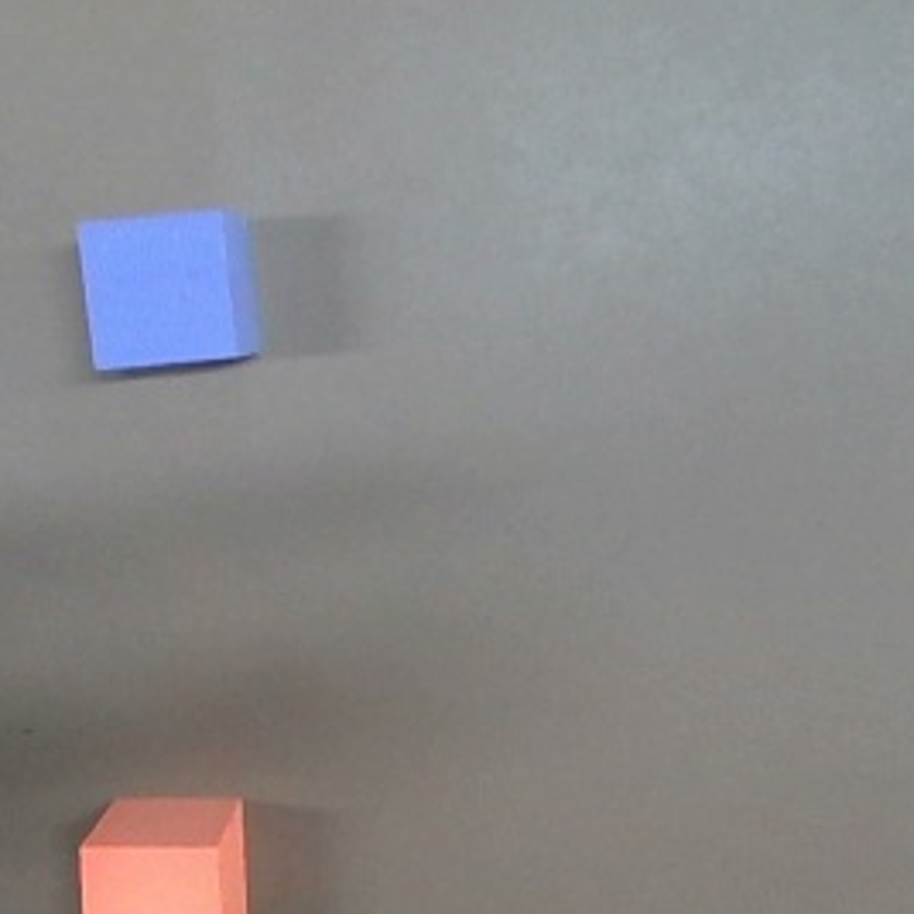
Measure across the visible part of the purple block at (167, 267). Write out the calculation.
Physical span ≈ 6.2 cm
Edges: (162, 212), (177, 369)
Span in pixels = √((177 - 162)² + (369 - 212)²) = 158 px
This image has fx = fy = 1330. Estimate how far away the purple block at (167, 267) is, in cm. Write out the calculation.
Depth = focal length · physical span / span in pixels = 1330 · 6.2 / 158 = 52.2 cm
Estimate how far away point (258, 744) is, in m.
0.626
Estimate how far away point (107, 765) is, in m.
0.631
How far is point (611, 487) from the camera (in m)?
0.596
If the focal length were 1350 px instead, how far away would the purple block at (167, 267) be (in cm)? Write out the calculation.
Depth = focal length · physical span / span in pixels = 1350 · 6.2 / 158 = 53.0 cm
